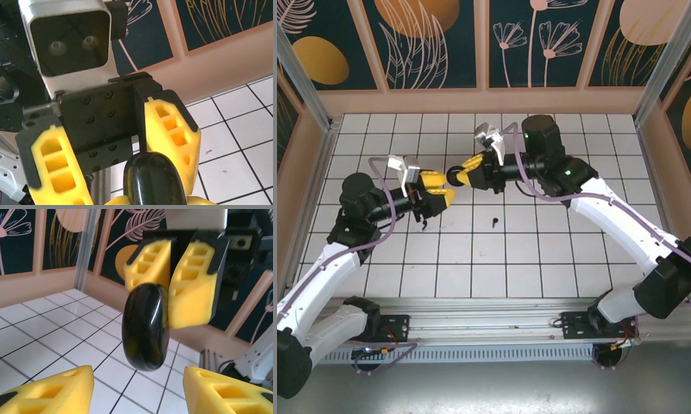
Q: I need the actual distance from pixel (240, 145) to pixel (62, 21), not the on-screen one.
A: 19 inches
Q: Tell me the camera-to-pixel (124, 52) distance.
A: 26 inches
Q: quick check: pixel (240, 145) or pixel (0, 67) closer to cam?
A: pixel (0, 67)
